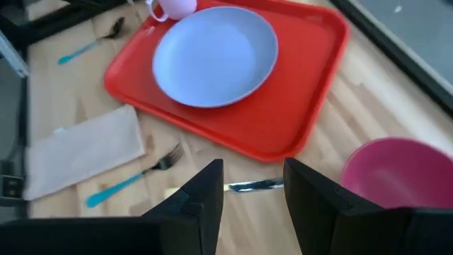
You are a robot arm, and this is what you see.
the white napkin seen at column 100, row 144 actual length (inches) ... 9.2
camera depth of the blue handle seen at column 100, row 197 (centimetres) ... 40.6
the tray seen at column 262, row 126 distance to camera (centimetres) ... 40.9
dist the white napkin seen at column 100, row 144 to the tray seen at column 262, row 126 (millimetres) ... 317
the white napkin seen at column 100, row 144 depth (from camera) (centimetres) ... 44.7
